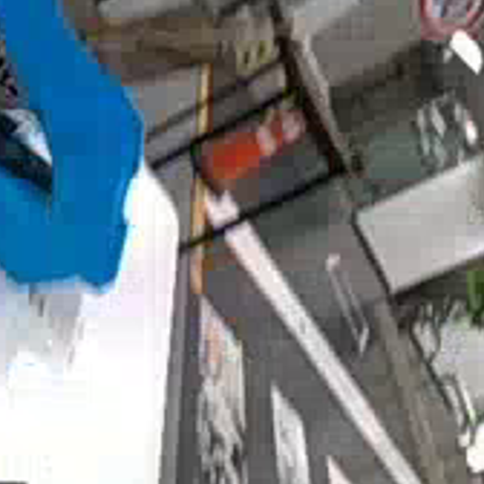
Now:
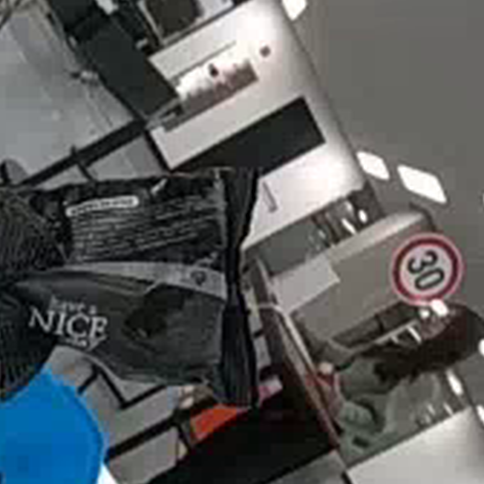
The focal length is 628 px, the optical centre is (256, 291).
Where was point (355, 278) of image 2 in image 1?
[377, 1]
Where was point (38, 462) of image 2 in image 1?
[87, 139]
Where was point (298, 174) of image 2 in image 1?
out of view
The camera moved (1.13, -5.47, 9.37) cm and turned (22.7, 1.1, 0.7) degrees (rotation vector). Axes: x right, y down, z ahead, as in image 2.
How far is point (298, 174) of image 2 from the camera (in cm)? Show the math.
Same point in image 1: out of view, so can't triangulate
Depth by eye ~ 820.6 cm
